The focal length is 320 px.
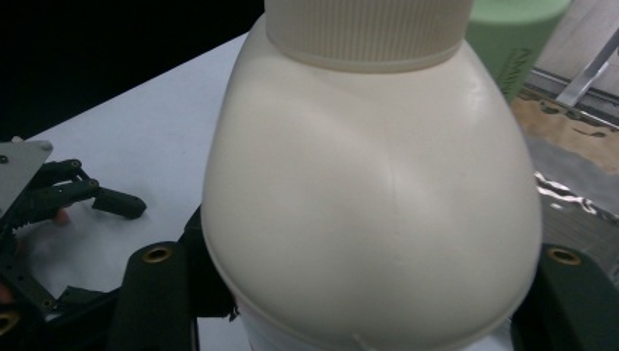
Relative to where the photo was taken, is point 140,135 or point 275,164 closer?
point 275,164

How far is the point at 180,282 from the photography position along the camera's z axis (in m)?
0.07

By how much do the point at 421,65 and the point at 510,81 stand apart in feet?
0.43

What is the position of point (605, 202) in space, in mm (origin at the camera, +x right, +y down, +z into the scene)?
(261, 24, 278)

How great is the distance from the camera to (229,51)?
465mm

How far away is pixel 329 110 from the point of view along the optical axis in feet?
0.20

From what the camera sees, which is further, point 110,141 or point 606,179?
point 110,141

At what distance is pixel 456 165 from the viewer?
6.0 cm

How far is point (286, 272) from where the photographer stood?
0.06m

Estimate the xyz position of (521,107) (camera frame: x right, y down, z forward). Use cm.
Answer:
(19.3, -6.1, 28.6)

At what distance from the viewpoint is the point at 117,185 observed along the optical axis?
0.32 m

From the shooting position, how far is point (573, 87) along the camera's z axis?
1.29 m

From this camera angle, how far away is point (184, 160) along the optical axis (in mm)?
340

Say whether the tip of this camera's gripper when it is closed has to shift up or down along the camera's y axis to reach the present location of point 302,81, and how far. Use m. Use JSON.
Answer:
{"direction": "up", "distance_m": 0.026}

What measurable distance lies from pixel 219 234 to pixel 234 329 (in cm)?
20.4

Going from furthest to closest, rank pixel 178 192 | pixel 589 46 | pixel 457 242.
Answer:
pixel 589 46
pixel 178 192
pixel 457 242

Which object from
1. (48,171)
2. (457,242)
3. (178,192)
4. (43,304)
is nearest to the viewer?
(457,242)

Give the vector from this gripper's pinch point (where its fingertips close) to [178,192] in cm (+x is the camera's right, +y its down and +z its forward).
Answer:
(-13.8, 1.1, 20.2)

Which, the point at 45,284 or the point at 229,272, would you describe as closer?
the point at 229,272

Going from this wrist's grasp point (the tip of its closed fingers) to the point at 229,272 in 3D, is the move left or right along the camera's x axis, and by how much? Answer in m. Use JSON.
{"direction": "left", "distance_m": 0.025}

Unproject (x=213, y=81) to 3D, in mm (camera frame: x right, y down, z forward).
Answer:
(-127, -125, 424)

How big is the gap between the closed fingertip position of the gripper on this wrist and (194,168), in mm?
255

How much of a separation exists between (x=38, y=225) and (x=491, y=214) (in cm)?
37.7

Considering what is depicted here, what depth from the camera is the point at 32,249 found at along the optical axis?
28.3cm

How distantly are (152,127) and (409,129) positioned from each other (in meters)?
0.38

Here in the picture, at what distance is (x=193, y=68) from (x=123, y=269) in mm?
290

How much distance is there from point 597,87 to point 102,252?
1776 mm
